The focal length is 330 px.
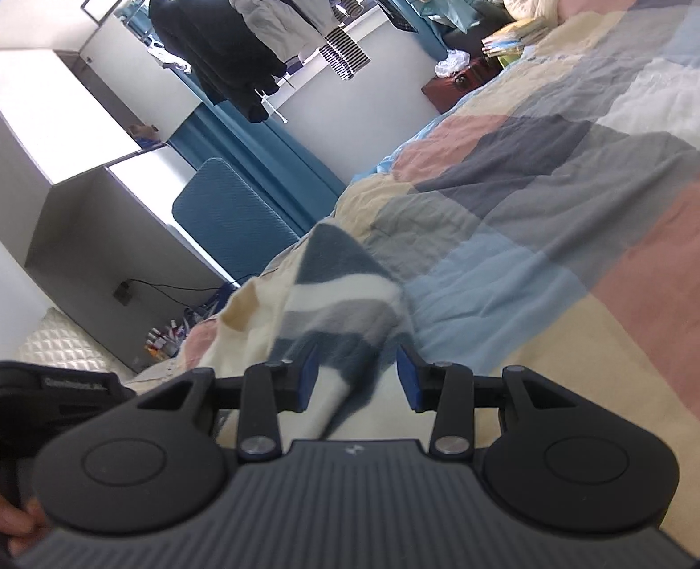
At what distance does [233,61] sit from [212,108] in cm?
91.1

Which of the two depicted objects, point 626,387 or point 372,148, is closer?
point 626,387

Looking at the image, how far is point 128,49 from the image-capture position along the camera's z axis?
4.584 ft

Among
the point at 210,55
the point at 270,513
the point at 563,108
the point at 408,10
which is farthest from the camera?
the point at 408,10

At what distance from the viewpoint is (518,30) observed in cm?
99.8

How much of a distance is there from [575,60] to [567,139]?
10.75 inches

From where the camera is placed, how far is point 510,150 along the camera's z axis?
33.9 cm

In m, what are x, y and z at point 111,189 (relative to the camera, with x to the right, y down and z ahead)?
(-1.089, -0.417, 1.164)

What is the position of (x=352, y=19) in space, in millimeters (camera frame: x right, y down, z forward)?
(5, -1309, 1243)

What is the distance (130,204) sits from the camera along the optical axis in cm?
122.0

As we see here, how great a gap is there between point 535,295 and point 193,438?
234 mm

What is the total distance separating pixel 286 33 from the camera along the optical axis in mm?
1190

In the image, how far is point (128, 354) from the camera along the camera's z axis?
1.21 metres

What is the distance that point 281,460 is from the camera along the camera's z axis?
0.05 m

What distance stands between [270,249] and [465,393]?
1.41 meters

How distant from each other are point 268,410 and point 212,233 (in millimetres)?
1470

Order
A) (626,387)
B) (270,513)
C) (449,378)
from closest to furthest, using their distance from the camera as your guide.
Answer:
(270,513), (449,378), (626,387)

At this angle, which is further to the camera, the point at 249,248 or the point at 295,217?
the point at 295,217

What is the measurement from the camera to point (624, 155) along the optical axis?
0.20 metres

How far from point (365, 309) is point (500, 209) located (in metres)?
0.17

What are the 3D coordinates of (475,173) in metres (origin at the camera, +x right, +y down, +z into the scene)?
(0.153, -0.134, 0.364)

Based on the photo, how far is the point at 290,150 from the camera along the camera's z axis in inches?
78.44

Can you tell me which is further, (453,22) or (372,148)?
(372,148)
